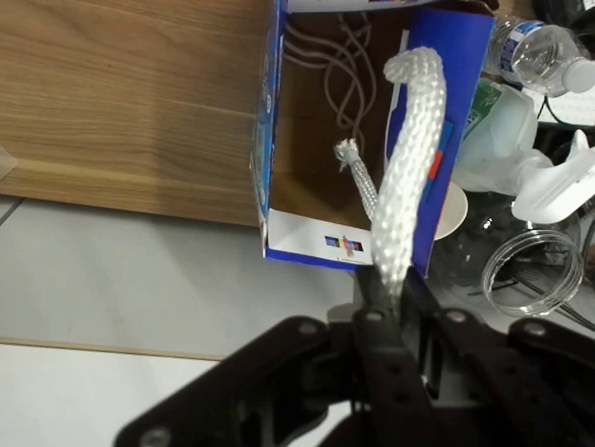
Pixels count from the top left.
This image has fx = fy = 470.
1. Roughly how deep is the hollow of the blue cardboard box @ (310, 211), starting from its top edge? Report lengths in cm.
22.9 centimetres.
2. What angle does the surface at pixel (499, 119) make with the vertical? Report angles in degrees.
38°.
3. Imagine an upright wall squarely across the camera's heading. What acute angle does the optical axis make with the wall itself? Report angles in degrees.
29°.
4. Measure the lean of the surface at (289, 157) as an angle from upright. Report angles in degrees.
87°.
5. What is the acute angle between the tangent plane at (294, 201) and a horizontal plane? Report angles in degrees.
89°.
